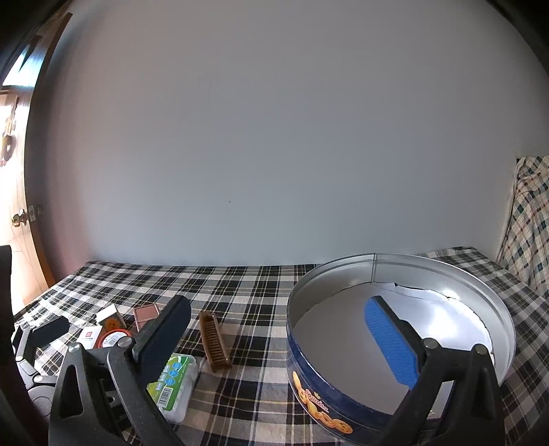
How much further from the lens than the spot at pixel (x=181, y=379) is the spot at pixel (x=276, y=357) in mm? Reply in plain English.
Roughly 61 mm farther from the camera.
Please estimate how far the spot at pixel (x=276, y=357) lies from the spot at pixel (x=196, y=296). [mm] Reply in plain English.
Around 188 mm.
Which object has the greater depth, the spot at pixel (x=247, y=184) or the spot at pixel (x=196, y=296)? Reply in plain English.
The spot at pixel (x=247, y=184).
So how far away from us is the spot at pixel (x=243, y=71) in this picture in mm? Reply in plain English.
About 318 mm.
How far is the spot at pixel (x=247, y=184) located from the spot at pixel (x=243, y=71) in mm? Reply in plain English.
Straight line: 238 mm.
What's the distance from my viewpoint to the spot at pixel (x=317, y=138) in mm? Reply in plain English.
About 355 mm.
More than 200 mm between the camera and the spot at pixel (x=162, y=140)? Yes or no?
Yes.
